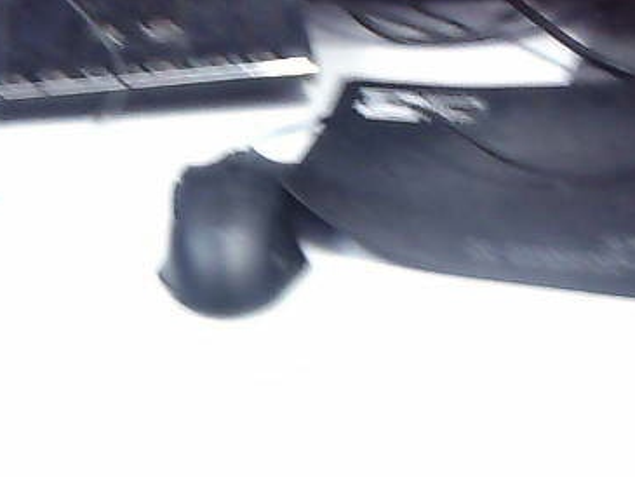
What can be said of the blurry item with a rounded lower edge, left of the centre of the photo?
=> It is a dark, smooth-looking object whose exact identity is unclear.
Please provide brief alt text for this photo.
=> Blurry dark objects against a bright white background
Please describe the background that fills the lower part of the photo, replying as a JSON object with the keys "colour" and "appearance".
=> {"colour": "white", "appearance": "plain and brightly overexposed"}
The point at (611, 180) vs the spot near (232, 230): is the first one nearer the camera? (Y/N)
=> N.
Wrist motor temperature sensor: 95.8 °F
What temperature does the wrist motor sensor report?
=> 95.8 °F
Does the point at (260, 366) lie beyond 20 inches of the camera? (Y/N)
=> N.
